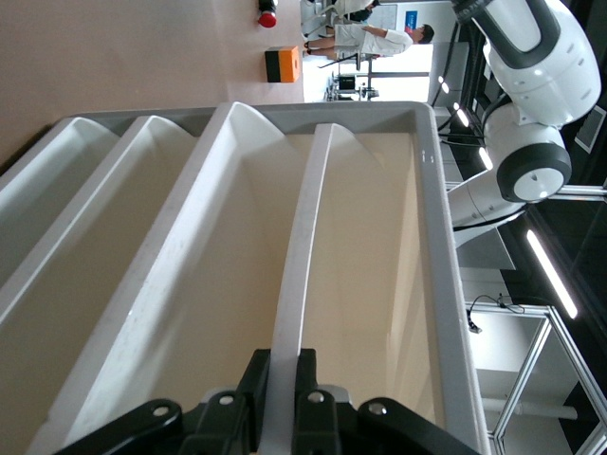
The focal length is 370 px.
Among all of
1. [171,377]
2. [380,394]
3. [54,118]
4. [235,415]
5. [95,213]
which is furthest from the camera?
[380,394]

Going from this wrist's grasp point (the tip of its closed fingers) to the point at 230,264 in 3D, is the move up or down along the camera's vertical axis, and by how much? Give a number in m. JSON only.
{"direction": "up", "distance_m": 0.041}

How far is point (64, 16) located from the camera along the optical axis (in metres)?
0.293

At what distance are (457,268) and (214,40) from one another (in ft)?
1.835

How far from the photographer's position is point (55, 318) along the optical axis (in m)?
0.180

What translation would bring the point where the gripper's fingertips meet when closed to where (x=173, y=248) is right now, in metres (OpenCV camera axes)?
(-0.054, -0.054, 0.012)

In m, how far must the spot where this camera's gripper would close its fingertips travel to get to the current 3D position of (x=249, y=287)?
0.112

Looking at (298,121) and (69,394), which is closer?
(69,394)

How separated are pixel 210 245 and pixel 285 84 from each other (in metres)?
0.926

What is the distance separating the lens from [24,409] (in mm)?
159

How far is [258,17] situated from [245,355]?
2.478ft

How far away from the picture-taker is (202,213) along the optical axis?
205 millimetres

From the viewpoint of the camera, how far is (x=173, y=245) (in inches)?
6.94

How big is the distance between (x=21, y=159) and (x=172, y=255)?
0.538 feet

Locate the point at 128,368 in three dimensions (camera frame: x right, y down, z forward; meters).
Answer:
(-0.070, 0.054, 0.143)

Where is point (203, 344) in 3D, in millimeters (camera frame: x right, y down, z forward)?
(-56, 61, 200)

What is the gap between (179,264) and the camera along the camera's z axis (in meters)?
0.182

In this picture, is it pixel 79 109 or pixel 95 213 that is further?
pixel 79 109

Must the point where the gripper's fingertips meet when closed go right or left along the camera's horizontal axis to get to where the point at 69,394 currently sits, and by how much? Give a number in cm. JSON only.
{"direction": "left", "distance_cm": 6.9}

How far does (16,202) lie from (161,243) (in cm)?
13.8

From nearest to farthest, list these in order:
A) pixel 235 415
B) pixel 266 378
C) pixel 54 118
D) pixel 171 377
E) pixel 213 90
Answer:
pixel 235 415, pixel 266 378, pixel 171 377, pixel 54 118, pixel 213 90

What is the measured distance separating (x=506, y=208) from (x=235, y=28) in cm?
56.2

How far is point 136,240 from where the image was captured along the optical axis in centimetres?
23.6

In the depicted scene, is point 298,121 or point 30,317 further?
point 298,121

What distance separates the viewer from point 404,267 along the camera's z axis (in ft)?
1.071

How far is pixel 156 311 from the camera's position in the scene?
162 millimetres

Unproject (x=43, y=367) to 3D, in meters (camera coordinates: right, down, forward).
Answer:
(-0.122, 0.063, 0.168)
